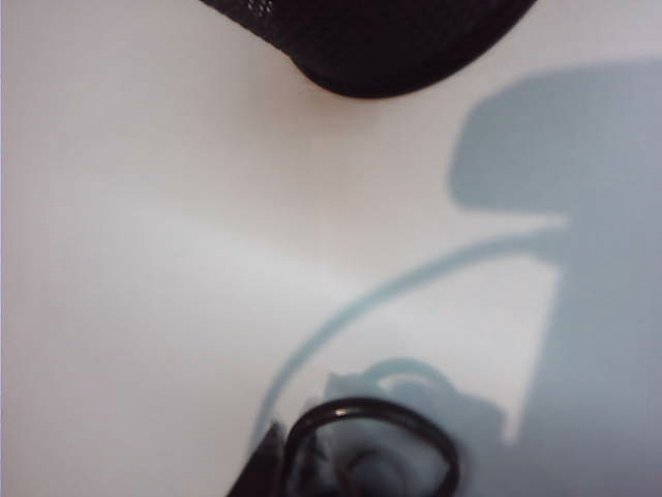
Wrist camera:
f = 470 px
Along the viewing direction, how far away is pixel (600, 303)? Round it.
The z-distance from the camera to pixel (600, 303) is 9 centimeters.
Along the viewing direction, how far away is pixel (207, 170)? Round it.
The z-distance from the camera to pixel (207, 170) is 16 centimeters.
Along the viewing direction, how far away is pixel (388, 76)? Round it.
The z-distance from the camera to pixel (388, 76) is 12 centimeters.
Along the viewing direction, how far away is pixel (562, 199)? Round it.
The z-distance from the camera to pixel (562, 199) is 10 centimeters.
